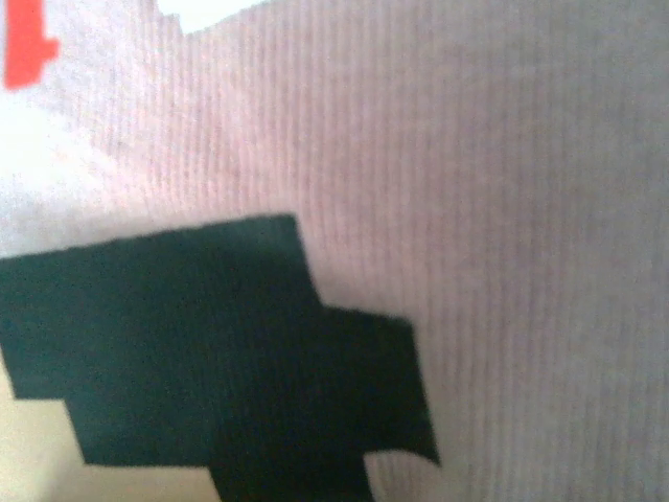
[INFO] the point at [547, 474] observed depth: 2 in
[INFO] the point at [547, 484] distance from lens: 2 in
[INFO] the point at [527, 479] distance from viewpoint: 2 in
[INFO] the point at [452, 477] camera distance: 2 in
